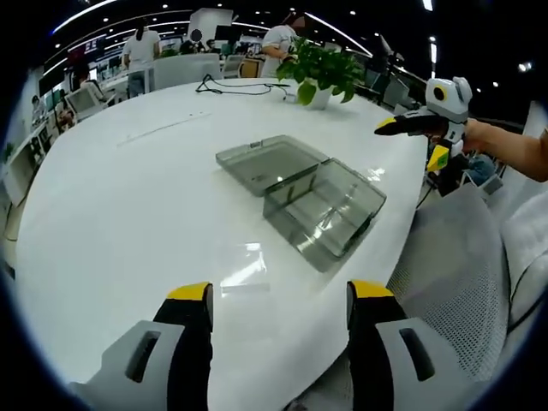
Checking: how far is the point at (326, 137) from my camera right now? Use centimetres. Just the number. 46.3
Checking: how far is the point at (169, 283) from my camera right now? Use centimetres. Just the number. 15.5
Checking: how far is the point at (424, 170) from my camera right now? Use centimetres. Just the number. 51.2
